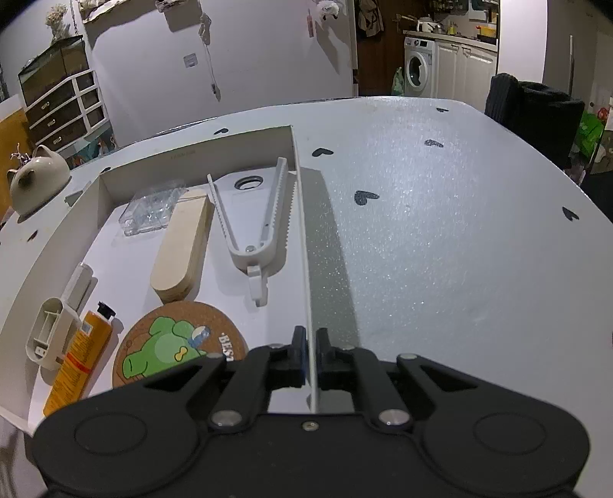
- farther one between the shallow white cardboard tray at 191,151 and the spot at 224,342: the shallow white cardboard tray at 191,151
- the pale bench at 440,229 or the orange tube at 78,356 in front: the orange tube
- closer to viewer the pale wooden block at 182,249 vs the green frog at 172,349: the green frog
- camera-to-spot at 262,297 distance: 0.193 meters
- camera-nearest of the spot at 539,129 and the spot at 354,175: the spot at 354,175
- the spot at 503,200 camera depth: 0.250 meters
